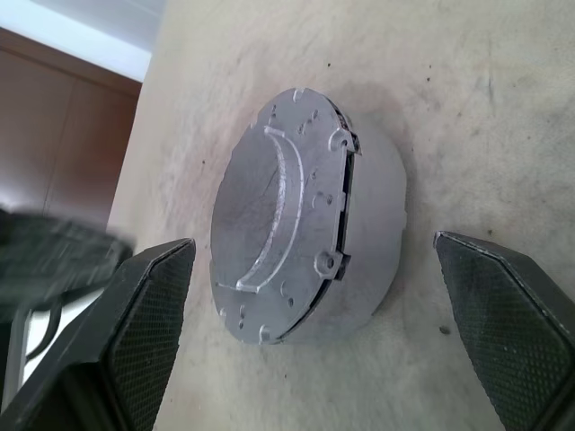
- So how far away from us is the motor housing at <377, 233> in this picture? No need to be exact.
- approx. 10 centimetres
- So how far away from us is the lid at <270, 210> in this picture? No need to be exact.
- approx. 11 centimetres
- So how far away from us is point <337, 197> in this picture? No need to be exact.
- approx. 9 centimetres
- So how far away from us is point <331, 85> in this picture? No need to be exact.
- approx. 16 centimetres
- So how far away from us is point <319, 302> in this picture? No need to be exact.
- approx. 9 centimetres
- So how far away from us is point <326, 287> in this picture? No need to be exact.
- approx. 9 centimetres
